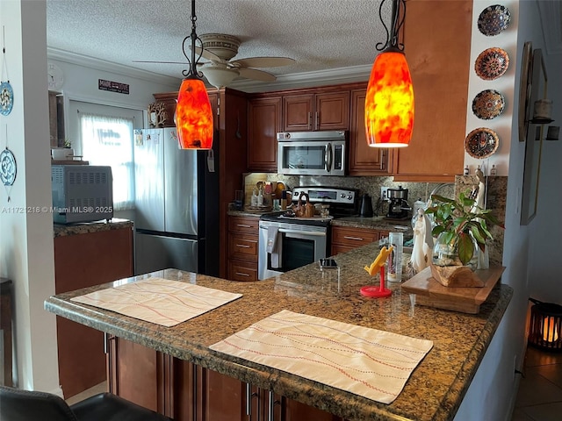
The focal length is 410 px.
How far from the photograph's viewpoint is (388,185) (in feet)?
14.0

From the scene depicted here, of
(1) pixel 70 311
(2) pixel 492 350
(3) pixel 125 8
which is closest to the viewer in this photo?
(1) pixel 70 311

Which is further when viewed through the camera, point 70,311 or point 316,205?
point 316,205

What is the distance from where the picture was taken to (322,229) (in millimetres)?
3896

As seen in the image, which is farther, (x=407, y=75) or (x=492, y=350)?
(x=492, y=350)

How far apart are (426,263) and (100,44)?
3431 millimetres

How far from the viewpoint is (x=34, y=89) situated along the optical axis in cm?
229

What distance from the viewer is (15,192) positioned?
2.33 meters

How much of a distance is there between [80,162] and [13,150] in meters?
0.49

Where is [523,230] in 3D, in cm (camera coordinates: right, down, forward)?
(148, 12, 252)

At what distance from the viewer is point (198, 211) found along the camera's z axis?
4223 mm

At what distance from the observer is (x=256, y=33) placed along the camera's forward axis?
130 inches

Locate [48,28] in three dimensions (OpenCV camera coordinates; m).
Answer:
(-1.86, -1.46, 3.31)

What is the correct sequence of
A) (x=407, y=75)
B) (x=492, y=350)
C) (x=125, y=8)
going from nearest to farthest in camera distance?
(x=407, y=75), (x=492, y=350), (x=125, y=8)

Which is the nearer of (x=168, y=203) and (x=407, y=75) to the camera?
(x=407, y=75)

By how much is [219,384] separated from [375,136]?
0.88 meters

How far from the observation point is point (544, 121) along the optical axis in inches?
81.4

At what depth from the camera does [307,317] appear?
127cm

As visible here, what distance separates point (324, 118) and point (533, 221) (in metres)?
2.10

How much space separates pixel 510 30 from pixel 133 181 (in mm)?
4165

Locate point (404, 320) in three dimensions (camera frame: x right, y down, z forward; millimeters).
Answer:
(379, 339, 1272)

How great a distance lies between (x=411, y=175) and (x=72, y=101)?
145 inches

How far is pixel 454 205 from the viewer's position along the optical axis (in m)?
1.51
